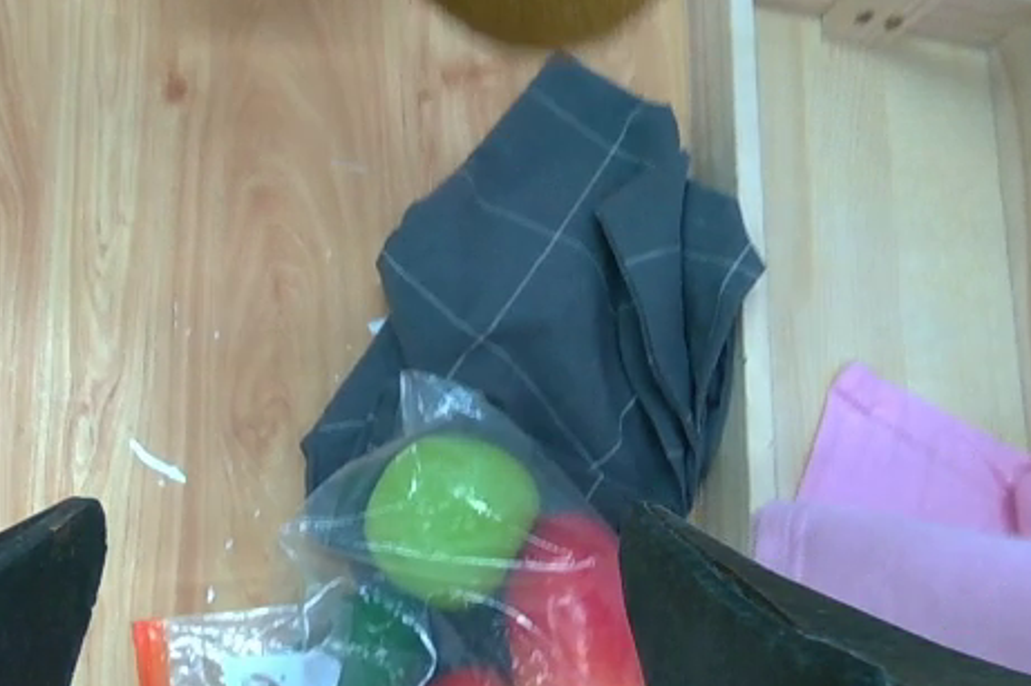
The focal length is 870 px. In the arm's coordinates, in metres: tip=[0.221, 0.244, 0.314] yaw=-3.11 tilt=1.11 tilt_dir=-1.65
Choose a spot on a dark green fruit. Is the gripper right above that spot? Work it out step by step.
Dark green fruit: pixel (385, 662)
Spot straight below the gripper: (252, 582)
Error right in the picture ≈ 0.046 m
Error up in the picture ≈ -0.033 m
Picture right, in the arm's axes = (cos(yaw), sin(yaw)) = (cos(-3.11), sin(-3.11)) = (-1.000, -0.032)
Picture up, in the arm's axes = (-sin(yaw), cos(yaw)) = (0.032, -1.000)
Move = error right × picture right + error up × picture up = 0.046 × (-1.000, -0.032) + (-0.033) × (0.032, -1.000) = (-0.047, 0.032) m
Target = tip + move = (0.221, 0.244) + (-0.047, 0.032) = (0.174, 0.276) m
Distance to move = √((-0.047)² + 0.032²) = 0.057 m
Lined up (within 0.02 m)? 0.057 ≥ 0.02, so no
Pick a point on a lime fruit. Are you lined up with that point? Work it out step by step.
Lime fruit: pixel (448, 517)
Spot straight below the gripper: (252, 582)
Error right in the picture ≈ 0.077 m
Error up in the picture ≈ 0.026 m
Picture right, in the arm's axes = (cos(yaw), sin(yaw)) = (cos(-3.11), sin(-3.11)) = (-1.000, -0.032)
Picture up, in the arm's axes = (-sin(yaw), cos(yaw)) = (0.032, -1.000)
Move = error right × picture right + error up × picture up = 0.077 × (-1.000, -0.032) + 0.026 × (0.032, -1.000) = (-0.076, -0.028) m
Target = tip + move = (0.221, 0.244) + (-0.076, -0.028) = (0.145, 0.216) m
Distance to move = √((-0.076)² + (-0.028)²) = 0.081 m
Lined up (within 0.02 m)? 0.081 ≥ 0.02, so no
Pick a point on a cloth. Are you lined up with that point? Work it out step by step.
Cloth: pixel (560, 282)
Spot straight below the gripper: (252, 582)
Error right in the picture ≈ 0.151 m
Error up in the picture ≈ 0.154 m
Picture right, in the arm's axes = (cos(yaw), sin(yaw)) = (cos(-3.11), sin(-3.11)) = (-1.000, -0.032)
Picture up, in the arm's axes = (-sin(yaw), cos(yaw)) = (0.032, -1.000)
Move = error right × picture right + error up × picture up = 0.151 × (-1.000, -0.032) + 0.154 × (0.032, -1.000) = (-0.146, -0.159) m
Target = tip + move = (0.221, 0.244) + (-0.146, -0.159) = (0.075, 0.085) m
Distance to move = √((-0.146)² + (-0.159)²) = 0.216 m
Lined up (within 0.02 m)? 0.216 ≥ 0.02, so no
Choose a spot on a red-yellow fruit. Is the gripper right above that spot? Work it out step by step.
Red-yellow fruit: pixel (593, 651)
Spot straight below the gripper: (252, 582)
Error right in the picture ≈ 0.130 m
Error up in the picture ≈ -0.030 m
Picture right, in the arm's axes = (cos(yaw), sin(yaw)) = (cos(-3.11), sin(-3.11)) = (-1.000, -0.032)
Picture up, in the arm's axes = (-sin(yaw), cos(yaw)) = (0.032, -1.000)
Move = error right × picture right + error up × picture up = 0.130 × (-1.000, -0.032) + (-0.030) × (0.032, -1.000) = (-0.131, 0.026) m
Target = tip + move = (0.221, 0.244) + (-0.131, 0.026) = (0.090, 0.270) m
Distance to move = √((-0.131)² + 0.026²) = 0.134 m
Lined up (within 0.02 m)? 0.134 ≥ 0.02, so no
